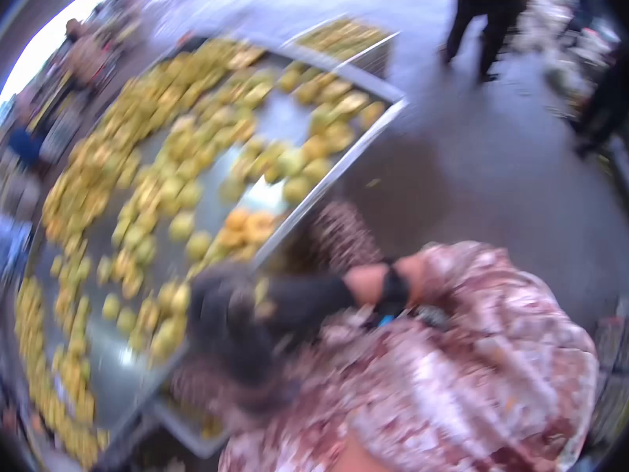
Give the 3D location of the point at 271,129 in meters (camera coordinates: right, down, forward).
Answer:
(-0.113, -0.280, 0.589)

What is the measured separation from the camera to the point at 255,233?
48.6 centimetres

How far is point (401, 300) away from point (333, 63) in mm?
918

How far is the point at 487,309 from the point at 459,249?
0.117 meters

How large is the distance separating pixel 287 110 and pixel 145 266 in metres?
0.561

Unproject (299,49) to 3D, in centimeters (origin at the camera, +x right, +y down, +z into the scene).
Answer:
(-6.4, -80.6, 81.6)

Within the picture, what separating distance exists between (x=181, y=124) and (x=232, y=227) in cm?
40.4

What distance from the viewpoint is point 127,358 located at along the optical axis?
18.16 inches

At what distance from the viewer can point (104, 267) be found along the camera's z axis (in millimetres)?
487

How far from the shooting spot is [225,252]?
47.7 centimetres

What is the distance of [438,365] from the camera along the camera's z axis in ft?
0.500

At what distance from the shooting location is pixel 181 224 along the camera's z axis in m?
0.531

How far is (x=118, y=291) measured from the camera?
18.93 inches

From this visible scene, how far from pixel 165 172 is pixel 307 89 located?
0.457 metres

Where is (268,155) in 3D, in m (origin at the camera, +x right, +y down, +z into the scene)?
(-0.105, -0.184, 0.526)

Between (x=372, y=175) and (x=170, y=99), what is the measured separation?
35.32 inches

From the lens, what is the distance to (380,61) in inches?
36.37

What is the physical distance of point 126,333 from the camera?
46.7 centimetres
